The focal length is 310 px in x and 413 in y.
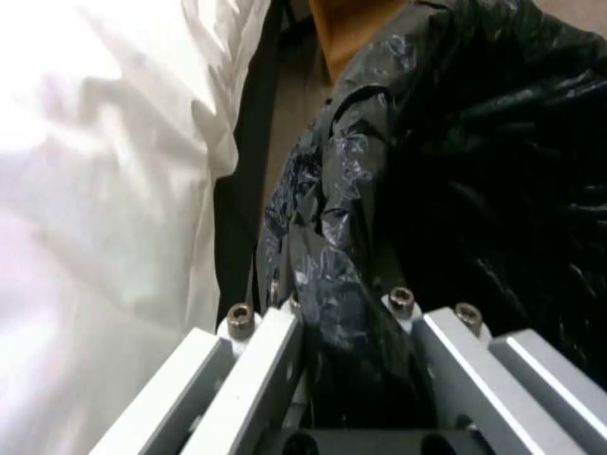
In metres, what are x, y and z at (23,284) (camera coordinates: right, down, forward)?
(-0.140, 0.022, 0.154)

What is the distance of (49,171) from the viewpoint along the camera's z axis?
0.582 ft

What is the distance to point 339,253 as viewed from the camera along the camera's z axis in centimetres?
9.4

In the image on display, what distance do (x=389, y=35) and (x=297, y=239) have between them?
0.282 ft

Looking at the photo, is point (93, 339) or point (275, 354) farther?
point (93, 339)

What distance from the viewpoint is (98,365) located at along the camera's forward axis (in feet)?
0.57

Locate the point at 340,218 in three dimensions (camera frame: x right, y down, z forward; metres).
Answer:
(0.013, -0.002, 0.102)

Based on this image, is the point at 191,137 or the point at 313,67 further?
the point at 313,67

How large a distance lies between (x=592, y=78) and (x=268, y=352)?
190 mm

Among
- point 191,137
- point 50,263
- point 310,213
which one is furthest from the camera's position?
point 191,137

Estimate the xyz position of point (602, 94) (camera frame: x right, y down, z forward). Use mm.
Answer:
(150, -49, 153)

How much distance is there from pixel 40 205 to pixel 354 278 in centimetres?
17.9

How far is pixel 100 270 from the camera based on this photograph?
18.8 centimetres

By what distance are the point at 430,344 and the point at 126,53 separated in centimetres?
27.4

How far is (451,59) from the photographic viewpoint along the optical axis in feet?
0.48

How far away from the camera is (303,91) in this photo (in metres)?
1.07

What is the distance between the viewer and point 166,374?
78 mm

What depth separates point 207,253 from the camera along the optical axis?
30.4 centimetres

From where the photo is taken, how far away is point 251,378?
0.07 metres

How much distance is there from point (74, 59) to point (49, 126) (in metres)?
0.05

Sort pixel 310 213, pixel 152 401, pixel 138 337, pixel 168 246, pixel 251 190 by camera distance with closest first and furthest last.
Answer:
pixel 152 401 → pixel 310 213 → pixel 138 337 → pixel 168 246 → pixel 251 190
